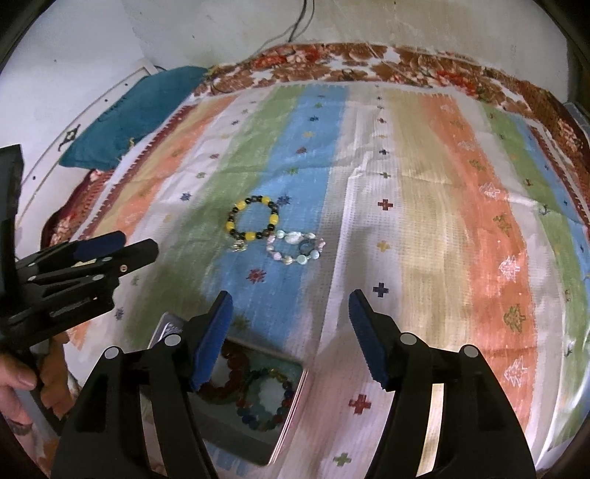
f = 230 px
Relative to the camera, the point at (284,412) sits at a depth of 16.7 cm.
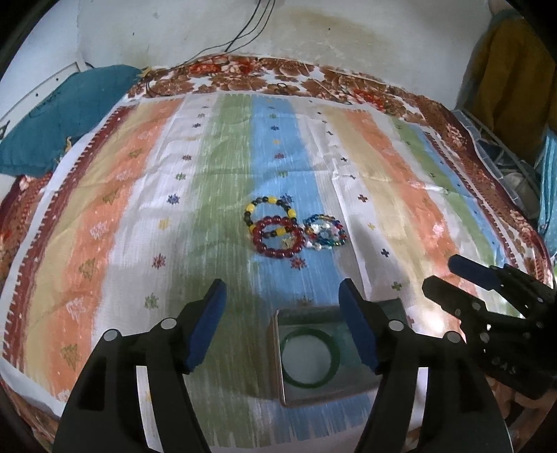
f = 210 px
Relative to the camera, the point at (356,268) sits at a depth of 29.2 cm.
